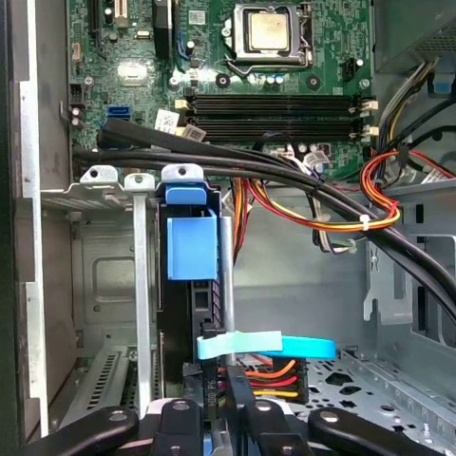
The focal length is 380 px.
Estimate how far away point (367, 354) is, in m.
0.321
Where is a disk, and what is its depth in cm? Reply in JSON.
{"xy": [192, 248], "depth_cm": 15.6}
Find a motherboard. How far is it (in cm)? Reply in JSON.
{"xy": [268, 57], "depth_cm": 29.7}
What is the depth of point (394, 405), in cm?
23.1
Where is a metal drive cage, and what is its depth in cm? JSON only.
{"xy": [100, 176], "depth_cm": 15.2}
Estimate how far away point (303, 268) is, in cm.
32.2
